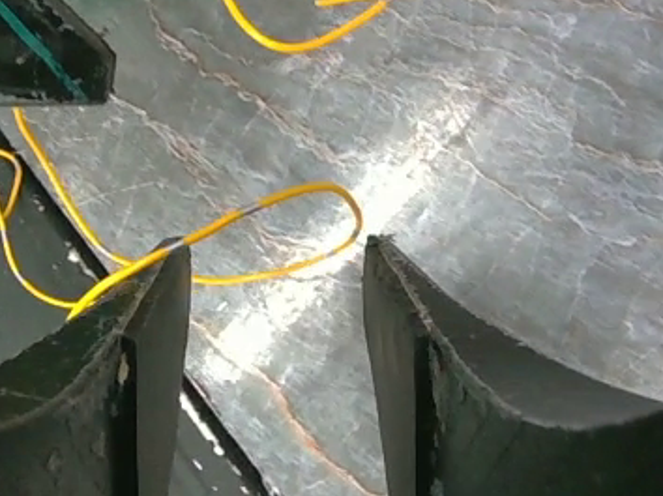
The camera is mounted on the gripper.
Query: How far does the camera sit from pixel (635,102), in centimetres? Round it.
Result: 18 centimetres from the camera.
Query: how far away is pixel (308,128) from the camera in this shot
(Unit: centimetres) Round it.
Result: I'd say 20 centimetres.
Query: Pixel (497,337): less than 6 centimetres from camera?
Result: No.
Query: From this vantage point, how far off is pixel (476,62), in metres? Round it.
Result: Depth: 0.19 metres.
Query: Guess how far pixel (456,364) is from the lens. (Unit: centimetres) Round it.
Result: Looks like 9 centimetres.
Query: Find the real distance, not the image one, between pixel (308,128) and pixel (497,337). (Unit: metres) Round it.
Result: Just about 0.12 metres.
